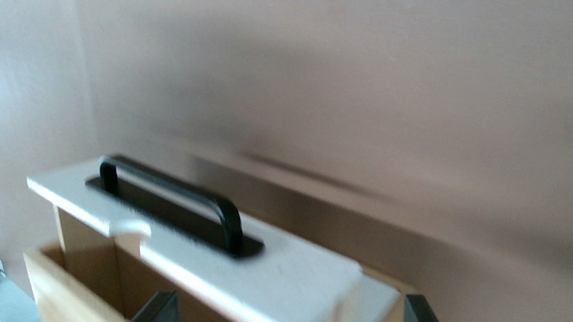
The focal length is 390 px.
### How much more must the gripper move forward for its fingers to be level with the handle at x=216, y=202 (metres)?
0.103 m along the approach axis.

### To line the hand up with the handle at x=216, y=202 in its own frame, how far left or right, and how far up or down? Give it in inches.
Shift 2.3 in left and 0.8 in up.

